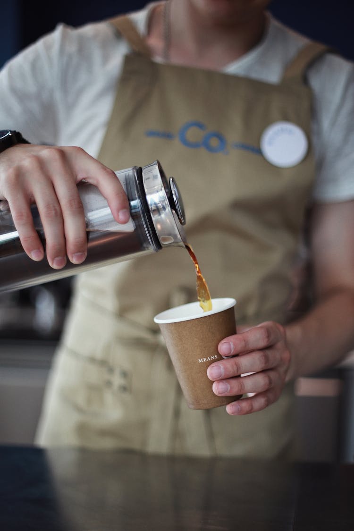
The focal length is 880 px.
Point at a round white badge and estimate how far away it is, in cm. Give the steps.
Position in the image: (284, 144)
Endpoints: (262, 133), (304, 155)
Size in the image = √((304 − 262)² + (155 − 133)²) = 47 px
True size ≈ 6.1 cm
Distance = focal length × true size / size in the image = 880 × 6.1 / 47 = 114.2 cm
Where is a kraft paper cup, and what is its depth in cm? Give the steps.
Position in the image: (197, 347)
Endpoints: (196, 302), (198, 408)
Size in the image = √((198 − 196)² + (408 − 302)²) = 106 px
True size ≈ 10.0 cm
Distance = focal length × true size / size in the image = 880 × 10.0 / 106 = 83.0 cm
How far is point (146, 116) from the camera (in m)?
1.106
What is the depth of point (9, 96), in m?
1.054
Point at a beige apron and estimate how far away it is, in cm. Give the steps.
Position in the image: (222, 240)
Endpoints: (136, 447), (231, 78)
Size in the image = √((231 − 136)² + (447 − 78)²) = 381 px
True size ≈ 49.0 cm
Distance = focal length × true size / size in the image = 880 × 49.0 / 381 = 113.2 cm
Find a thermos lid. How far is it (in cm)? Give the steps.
Position in the image: (164, 205)
Endpoints: (152, 164), (176, 244)
Size in the image = √((176 − 152)² + (244 − 164)²) = 84 px
True size ≈ 7.7 cm
Distance = focal length × true size / size in the image = 880 × 7.7 / 84 = 80.7 cm
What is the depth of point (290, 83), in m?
1.143
